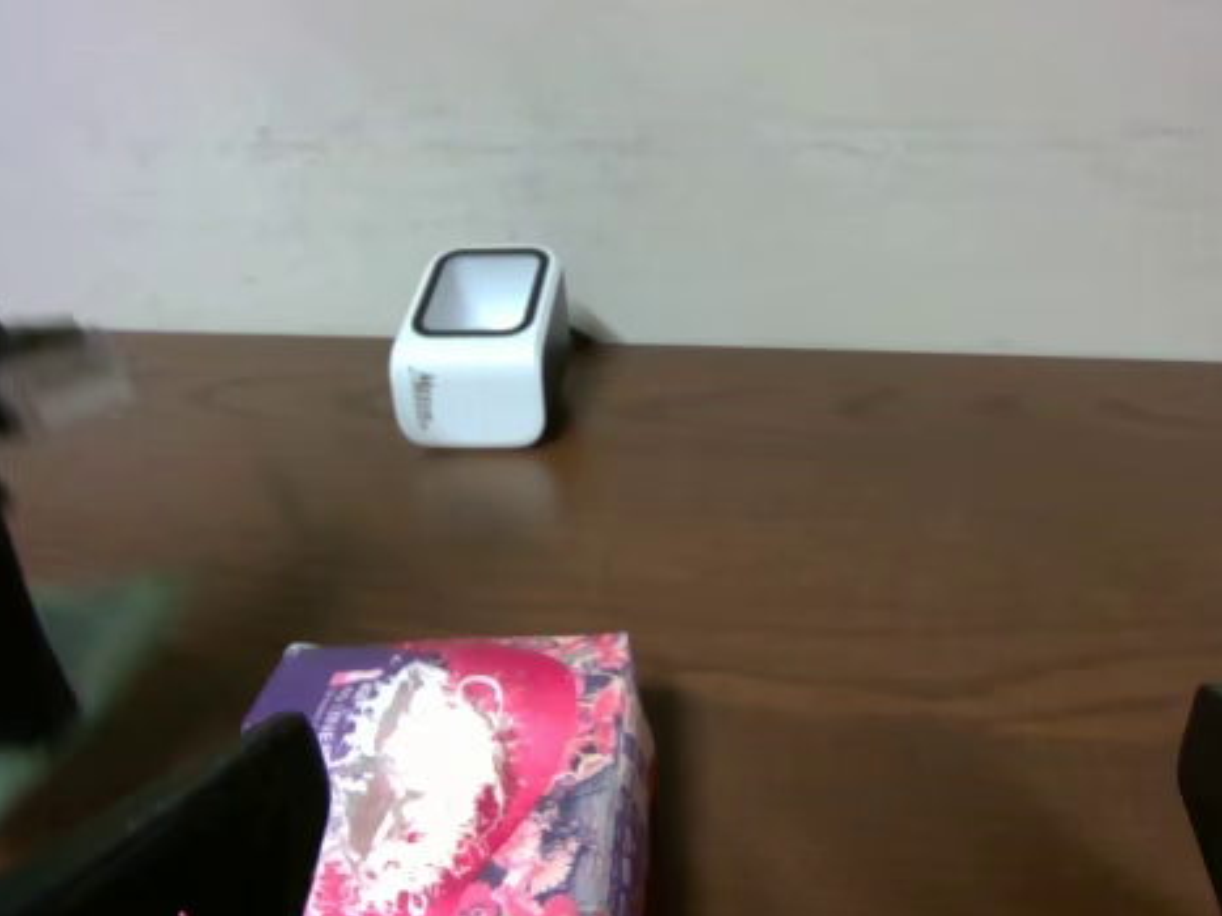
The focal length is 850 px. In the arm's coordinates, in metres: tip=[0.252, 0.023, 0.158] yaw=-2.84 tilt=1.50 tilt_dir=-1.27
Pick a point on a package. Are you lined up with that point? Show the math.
Package: pixel (485, 734)
Going straight down, the gripper lands: below the picture
Gap right in the picture ≈ -0.073 m
Gap up in the picture ≈ 0.108 m
Picture right, in the arm's axes = (cos(yaw), sin(yaw)) = (cos(-2.84), sin(-2.84)) = (-0.955, -0.297)
Picture up, in the arm's axes = (-sin(yaw), cos(yaw)) = (0.297, -0.955)
Move = gap right × picture right + gap up × picture up = -0.073 × (-0.955, -0.297) + 0.108 × (0.297, -0.955) = (0.102, -0.081) m
New position = tip + move = (0.252, 0.023) + (0.102, -0.081) = (0.354, -0.058) m
Distance to move = √(0.102² + (-0.081)²) = 0.130 m
Lined up (within 0.02 m)? 0.130 ≥ 0.02, so no
